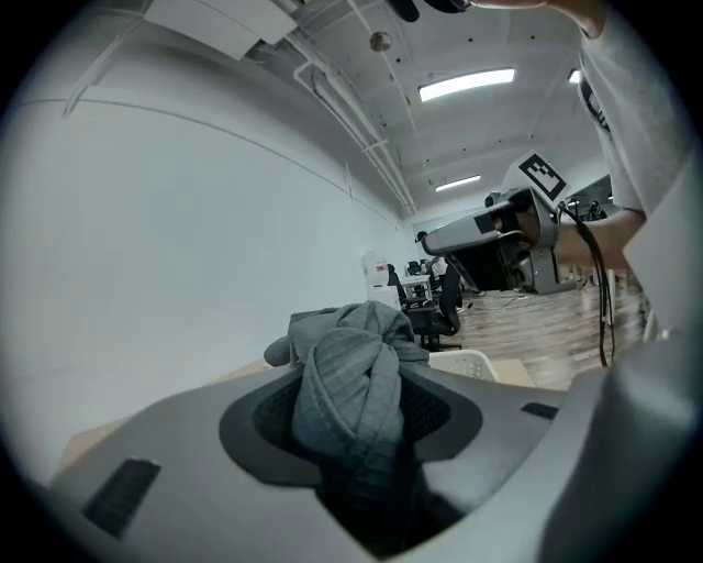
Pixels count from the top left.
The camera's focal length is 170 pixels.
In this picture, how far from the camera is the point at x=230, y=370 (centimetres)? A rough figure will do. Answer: 65cm
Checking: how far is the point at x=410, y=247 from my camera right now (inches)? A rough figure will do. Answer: 221in
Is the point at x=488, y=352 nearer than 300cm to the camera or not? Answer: yes
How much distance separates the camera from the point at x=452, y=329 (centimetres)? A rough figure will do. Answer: 177cm
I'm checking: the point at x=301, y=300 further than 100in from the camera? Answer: no
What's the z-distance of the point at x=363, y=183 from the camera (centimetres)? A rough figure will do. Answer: 273cm
